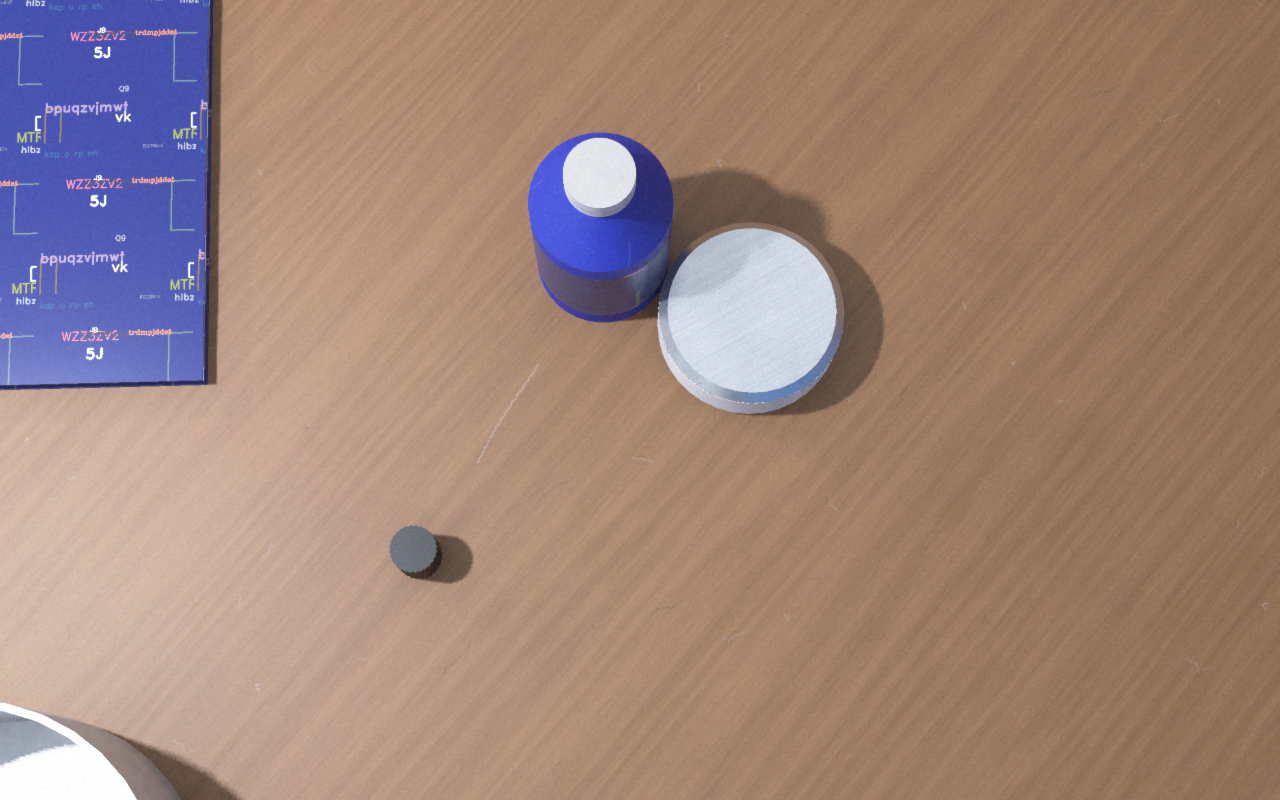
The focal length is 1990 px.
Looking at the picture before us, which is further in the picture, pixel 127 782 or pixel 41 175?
pixel 41 175

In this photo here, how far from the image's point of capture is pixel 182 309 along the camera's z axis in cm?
92.9

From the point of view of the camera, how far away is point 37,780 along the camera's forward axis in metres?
0.90

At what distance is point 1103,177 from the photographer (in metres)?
0.96

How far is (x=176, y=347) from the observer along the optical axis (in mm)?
926

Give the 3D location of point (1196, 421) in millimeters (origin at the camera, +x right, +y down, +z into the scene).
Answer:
(261, 10, 934)

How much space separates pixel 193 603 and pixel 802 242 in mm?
325

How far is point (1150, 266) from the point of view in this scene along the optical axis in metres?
0.95

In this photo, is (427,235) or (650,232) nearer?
(650,232)

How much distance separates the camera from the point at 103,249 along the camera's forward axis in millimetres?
934

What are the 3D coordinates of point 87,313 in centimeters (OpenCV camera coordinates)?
(-25.8, -4.0, 92.8)

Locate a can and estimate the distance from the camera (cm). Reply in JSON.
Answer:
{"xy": [750, 317], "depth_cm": 90.6}

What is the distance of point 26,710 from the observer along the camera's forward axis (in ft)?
2.66

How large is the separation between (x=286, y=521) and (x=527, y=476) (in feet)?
0.37

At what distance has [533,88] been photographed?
96.3 centimetres

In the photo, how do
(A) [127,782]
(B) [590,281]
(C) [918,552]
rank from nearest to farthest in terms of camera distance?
(A) [127,782], (B) [590,281], (C) [918,552]

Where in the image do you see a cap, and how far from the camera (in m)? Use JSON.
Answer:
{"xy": [415, 552], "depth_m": 0.891}

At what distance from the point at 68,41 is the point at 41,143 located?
0.05m

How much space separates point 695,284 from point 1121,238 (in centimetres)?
21.0
